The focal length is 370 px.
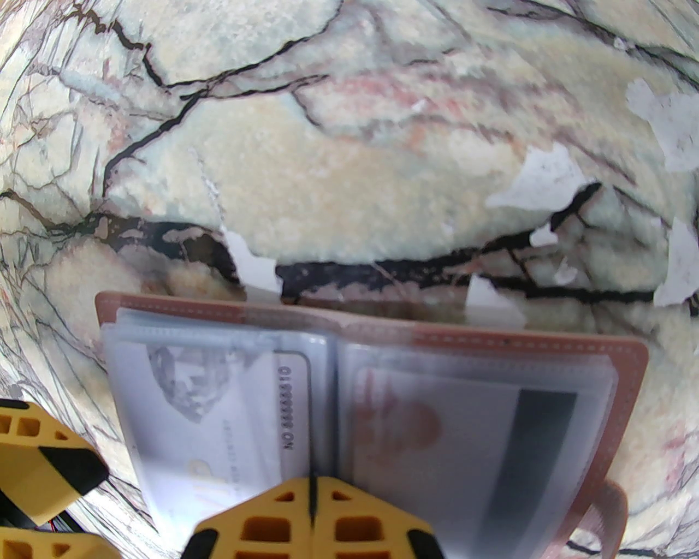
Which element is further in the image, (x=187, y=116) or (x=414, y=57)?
(x=187, y=116)

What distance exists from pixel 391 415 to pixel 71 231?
0.15 metres

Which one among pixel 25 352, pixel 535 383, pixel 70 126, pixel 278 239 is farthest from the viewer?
pixel 25 352

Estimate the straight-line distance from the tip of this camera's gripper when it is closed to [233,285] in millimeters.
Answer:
57

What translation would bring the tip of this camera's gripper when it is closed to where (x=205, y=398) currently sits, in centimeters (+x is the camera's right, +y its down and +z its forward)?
(-3.2, -1.8, 0.3)

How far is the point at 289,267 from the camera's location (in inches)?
3.78

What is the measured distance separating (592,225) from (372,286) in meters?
0.06

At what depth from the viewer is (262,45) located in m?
0.09

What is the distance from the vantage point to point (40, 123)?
14.3 centimetres

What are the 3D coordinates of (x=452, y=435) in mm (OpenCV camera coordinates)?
(30, 33, 72)

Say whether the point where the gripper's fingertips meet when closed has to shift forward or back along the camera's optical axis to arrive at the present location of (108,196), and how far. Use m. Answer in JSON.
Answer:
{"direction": "forward", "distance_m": 0.032}

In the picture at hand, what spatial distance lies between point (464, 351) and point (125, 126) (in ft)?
0.43

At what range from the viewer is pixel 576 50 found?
0.06 m

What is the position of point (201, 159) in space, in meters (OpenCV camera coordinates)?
(-0.034, -0.037, 0.102)

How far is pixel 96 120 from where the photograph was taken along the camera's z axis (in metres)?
0.12

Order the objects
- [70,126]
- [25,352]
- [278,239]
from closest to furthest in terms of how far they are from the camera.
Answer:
[278,239]
[70,126]
[25,352]

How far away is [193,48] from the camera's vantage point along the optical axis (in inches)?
3.82

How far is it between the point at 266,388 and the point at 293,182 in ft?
0.17

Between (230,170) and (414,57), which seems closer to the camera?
(414,57)

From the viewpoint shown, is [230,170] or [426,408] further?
[230,170]

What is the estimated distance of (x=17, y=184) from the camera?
0.16 metres

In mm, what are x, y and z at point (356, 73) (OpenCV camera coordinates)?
(10, -52, 80)

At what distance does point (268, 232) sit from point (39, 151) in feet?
0.52

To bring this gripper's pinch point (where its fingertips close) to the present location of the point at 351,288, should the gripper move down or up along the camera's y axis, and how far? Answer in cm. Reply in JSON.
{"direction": "up", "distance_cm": 4.8}

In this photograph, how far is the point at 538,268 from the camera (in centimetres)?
7.2

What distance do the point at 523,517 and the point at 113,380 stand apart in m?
0.13

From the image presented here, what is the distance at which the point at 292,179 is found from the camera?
9.2 cm
